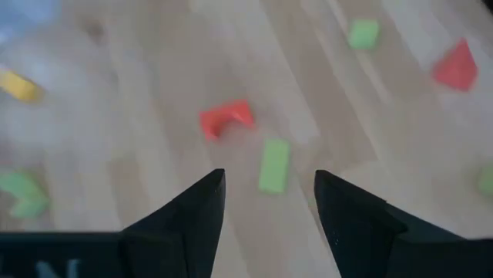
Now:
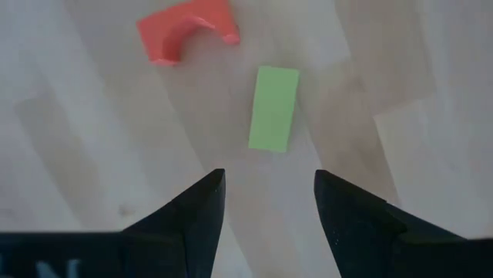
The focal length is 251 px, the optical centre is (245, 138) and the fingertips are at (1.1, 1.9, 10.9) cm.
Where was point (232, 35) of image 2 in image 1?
[251, 123]
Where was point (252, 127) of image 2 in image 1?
[261, 175]
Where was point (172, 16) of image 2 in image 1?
[219, 112]
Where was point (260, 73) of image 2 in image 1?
[266, 144]
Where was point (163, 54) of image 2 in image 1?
[210, 132]
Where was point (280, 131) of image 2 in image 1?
[278, 177]
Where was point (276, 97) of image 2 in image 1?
[275, 157]
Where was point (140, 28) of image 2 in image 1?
[201, 117]
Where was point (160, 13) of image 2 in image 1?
[213, 110]
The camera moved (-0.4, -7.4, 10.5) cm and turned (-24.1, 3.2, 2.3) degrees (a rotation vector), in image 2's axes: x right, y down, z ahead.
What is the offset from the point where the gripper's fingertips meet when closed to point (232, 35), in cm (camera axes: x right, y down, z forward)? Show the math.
In image 1: (251, 123)
Lens distortion: small
With the camera's turn undone = (251, 123) rotated by (24.1, -3.2, -2.3) degrees = (234, 7)
Shift in y = 7 − 35 = -28 px
Pixels from centre = 7 − 138 = -131 px
Depth = (focal length × move down − pixels from centre × move ahead) / shift = (251 × (-7.4) − (-131) × 10.5) / (-28) = (-1857.4 − (-1375.5)) / (-28) = -481.9 / (-28) = 17.2 cm
Right of the camera = (x − centre x) × depth / focal length = (232 − 245) × 17.2 / 251 = -0.9 cm
Down from the camera = (y − centre y) × depth / focal length = (35 − 138) × 17.2 / 251 = -7.1 cm
Offset = (right, down, depth) − fingertips = (-0.9, -7.1, 17.2) − (1.1, 1.9, 10.9) = (-2.0, -9.0, 6.3) cm
Would closing now pinch that exact spot? no
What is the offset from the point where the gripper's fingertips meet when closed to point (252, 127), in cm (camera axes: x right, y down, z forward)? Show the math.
In image 1: (261, 175)
Lens distortion: small
With the camera's turn undone = (261, 175) rotated by (24.1, -3.2, -2.3) degrees = (246, 67)
Shift in y = 67 − 127 = -60 px
Pixels from centre = 67 − 138 = -71 px
Depth = (focal length × move down − pixels from centre × move ahead) / shift = (251 × (-7.4) − (-71) × 10.5) / (-60) = (-1857.4 − (-745.5)) / (-60) = -1111.9 / (-60) = 18.5 cm
Right of the camera = (x − centre x) × depth / focal length = (252 − 245) × 18.5 / 251 = 0.5 cm
Down from the camera = (y − centre y) × depth / focal length = (127 − 138) × 18.5 / 251 = -0.8 cm
Offset = (right, down, depth) − fingertips = (0.5, -0.8, 18.5) − (1.1, 1.9, 10.9) = (-0.6, -2.7, 7.6) cm
Would closing now pinch that exact spot? no
